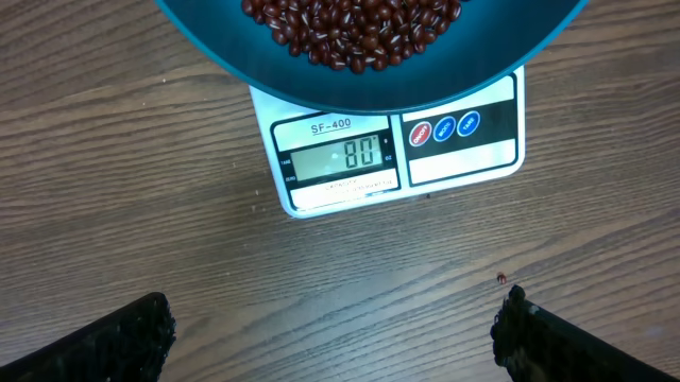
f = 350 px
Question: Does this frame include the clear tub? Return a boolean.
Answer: false

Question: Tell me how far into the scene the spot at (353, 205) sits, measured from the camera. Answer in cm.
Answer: 21.5

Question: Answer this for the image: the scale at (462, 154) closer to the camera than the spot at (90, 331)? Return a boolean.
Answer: false

